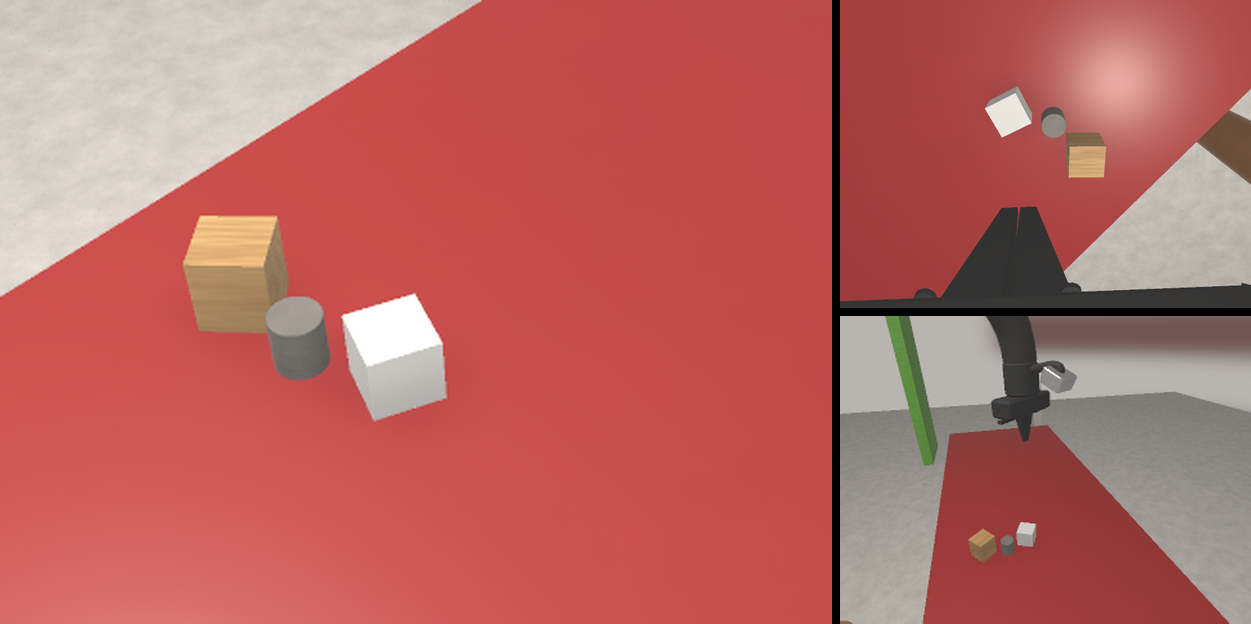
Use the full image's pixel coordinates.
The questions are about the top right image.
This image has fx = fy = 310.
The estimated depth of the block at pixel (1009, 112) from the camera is 0.380 m.
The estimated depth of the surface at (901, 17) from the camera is 0.375 m.
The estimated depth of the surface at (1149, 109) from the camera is 0.425 m.
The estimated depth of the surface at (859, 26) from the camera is 0.378 m.
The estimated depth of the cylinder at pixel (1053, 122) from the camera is 0.393 m.
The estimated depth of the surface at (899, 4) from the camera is 0.369 m.
